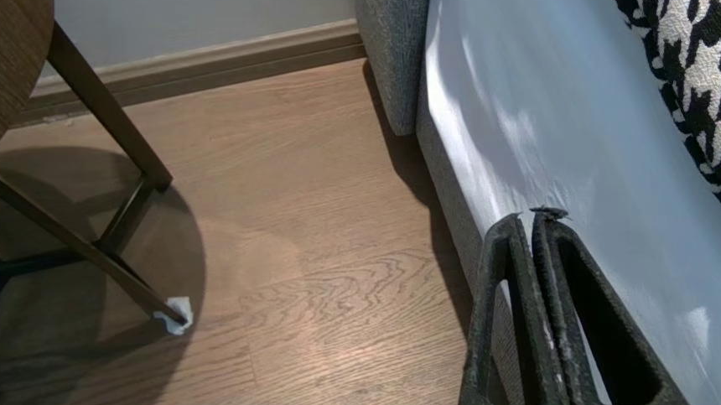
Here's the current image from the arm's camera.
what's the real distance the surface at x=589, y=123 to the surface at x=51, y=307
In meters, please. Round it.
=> About 0.84 meters
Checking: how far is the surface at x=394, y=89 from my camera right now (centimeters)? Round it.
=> About 65 centimeters
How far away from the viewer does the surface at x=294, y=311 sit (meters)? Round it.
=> About 0.84 meters
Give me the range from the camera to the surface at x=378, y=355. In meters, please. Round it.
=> About 0.81 meters
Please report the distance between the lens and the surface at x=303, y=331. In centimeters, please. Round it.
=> About 83 centimeters
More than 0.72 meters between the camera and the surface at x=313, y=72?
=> Yes
